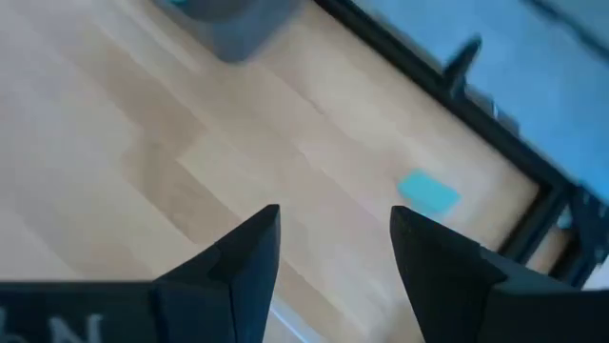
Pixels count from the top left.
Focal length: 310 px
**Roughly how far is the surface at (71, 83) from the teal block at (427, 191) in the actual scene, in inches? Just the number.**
15.8

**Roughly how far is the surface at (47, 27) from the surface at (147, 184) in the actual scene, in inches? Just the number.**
8.4

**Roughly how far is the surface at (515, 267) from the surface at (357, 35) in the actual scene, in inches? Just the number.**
13.6

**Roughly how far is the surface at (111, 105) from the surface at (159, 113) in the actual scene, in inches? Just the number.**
2.0

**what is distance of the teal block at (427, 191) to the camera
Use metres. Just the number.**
0.331

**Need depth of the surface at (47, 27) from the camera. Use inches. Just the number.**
13.2

